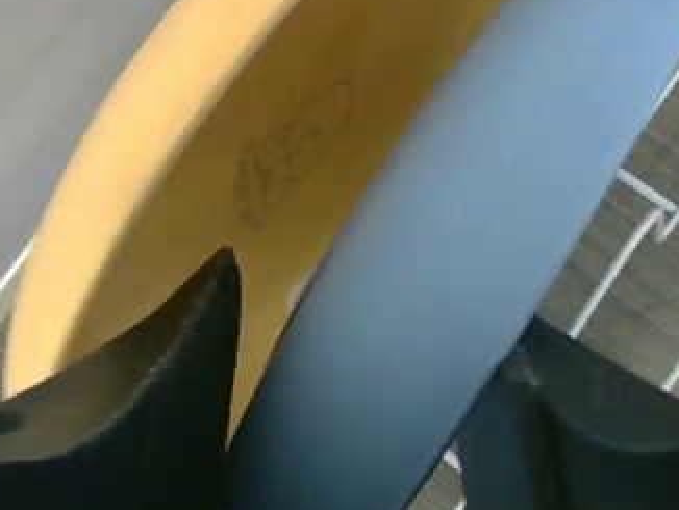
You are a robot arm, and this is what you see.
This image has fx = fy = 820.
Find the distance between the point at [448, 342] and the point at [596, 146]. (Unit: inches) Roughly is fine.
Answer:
It comes to 1 in.
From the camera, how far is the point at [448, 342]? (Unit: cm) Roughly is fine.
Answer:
10 cm from the camera.
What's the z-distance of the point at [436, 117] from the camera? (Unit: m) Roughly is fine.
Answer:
It's about 0.10 m away.
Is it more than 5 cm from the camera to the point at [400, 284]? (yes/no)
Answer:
Yes.
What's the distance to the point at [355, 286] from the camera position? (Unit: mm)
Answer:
About 98 mm from the camera.
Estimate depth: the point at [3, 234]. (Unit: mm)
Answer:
I'd say 339 mm.
